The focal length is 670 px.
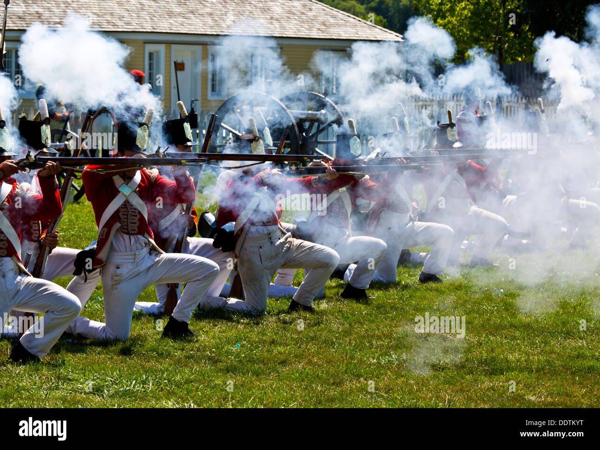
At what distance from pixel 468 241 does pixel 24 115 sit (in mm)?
6487

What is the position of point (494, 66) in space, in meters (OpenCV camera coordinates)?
(4.23, -3.45, 14.50)

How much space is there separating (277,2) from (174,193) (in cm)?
1579

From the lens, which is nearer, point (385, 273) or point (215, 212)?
point (385, 273)

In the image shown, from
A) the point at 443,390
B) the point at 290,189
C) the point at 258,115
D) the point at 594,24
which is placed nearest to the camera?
the point at 443,390

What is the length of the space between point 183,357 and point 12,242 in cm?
148

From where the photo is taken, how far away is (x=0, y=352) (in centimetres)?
506

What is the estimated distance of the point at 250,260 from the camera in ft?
20.7

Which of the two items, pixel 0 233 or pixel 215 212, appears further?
pixel 215 212

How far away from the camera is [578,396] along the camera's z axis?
4.41m

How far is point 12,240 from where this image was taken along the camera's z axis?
471cm

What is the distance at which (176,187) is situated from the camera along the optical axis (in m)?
5.79

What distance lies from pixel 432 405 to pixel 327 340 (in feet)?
4.93

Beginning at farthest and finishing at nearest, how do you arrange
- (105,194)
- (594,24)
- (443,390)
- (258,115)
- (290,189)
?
(258,115)
(594,24)
(290,189)
(105,194)
(443,390)

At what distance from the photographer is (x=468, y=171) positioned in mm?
8590

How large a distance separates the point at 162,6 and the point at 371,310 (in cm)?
1603

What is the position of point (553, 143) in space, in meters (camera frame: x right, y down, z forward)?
(3.06, -0.98, 8.06)

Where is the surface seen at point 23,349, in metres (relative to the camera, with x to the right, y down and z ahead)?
(-1.98, 0.89, 4.80)

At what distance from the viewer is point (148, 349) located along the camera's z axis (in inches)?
204

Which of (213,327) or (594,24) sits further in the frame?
(594,24)

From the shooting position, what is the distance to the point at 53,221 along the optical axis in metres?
5.32

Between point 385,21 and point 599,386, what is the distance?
26.5 m

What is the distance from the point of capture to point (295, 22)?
66.1ft
